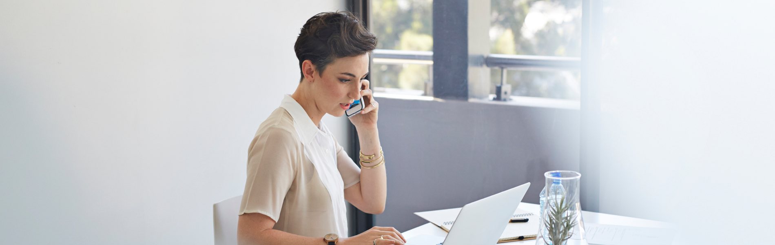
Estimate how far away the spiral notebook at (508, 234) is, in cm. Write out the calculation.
Opposite edges: (415, 214), (538, 215)
Actual span ≈ 36.2 cm
Apparent span = √((538 - 415)² + (215 - 214)²) = 123 px
Focal length ≈ 620 px
Distance = focal length × actual span / apparent span = 620 × 36.2 / 123 = 182.5 cm
